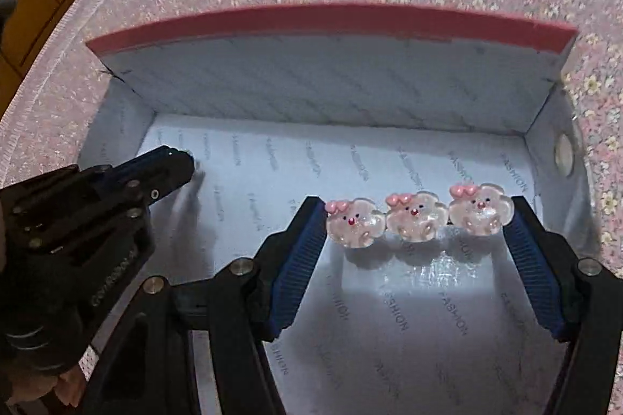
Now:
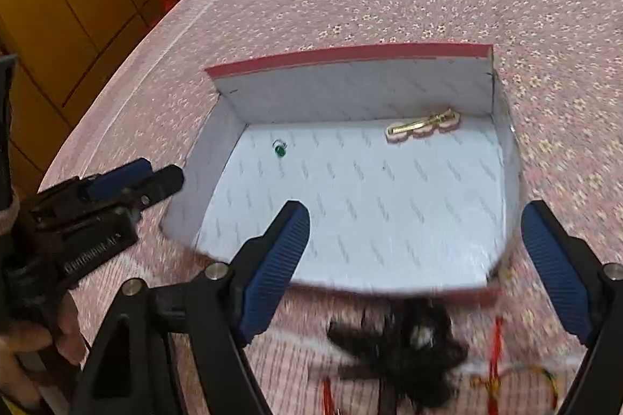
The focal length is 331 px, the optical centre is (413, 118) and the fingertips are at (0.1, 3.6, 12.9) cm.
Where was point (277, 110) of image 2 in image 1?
[190, 98]
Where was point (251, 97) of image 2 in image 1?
[153, 80]
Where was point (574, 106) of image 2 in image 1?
out of view
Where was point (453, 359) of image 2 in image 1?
out of view
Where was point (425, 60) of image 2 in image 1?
[429, 43]
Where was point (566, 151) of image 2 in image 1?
out of view
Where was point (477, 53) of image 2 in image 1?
[544, 43]
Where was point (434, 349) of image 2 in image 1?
out of view
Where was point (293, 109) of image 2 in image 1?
[210, 100]
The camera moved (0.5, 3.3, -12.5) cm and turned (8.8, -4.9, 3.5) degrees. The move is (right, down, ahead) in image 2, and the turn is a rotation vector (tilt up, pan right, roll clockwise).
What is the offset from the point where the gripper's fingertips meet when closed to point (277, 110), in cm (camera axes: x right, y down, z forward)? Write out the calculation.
Match in image 1: (190, 98)
Lens distortion: large, but it has little effect on this depth
Corrected for the turn = (190, 98) rotated by (-8.8, 4.9, -3.5) degrees = (229, 161)
Disparity in y = 161 − 110 = 51 px
Pixels from centre = 161 − 118 = 43 px
Depth = (focal length × move down − pixels from centre × move ahead) ÷ disparity = (331 × 3.3 − 43 × (-12.5)) ÷ 51 = (1092.3 − (-537.5)) ÷ 51 = 1629.8 ÷ 51 = 32.0 cm
Right of the camera ≈ -14.0 cm
Down from the camera ≈ -0.9 cm
Offset = (right, down, depth) − fingertips = (-14.0, -0.9, 32.0) − (0.1, 3.6, 12.9) = (-14.1, -4.5, 19.1) cm
Between the fingers? no
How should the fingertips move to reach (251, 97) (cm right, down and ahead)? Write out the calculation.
Match in image 1: (153, 80)
Lens distortion: too large to triangulate
Estimated depth ≈ 30.4 cm
Right of the camera ≈ -16.2 cm
Down from the camera ≈ -2.2 cm
Offset = (right, down, depth) − fingertips = (-16.2, -2.2, 30.4) − (0.1, 3.6, 12.9) = (-16.3, -5.8, 17.5) cm
Between the fingers? no
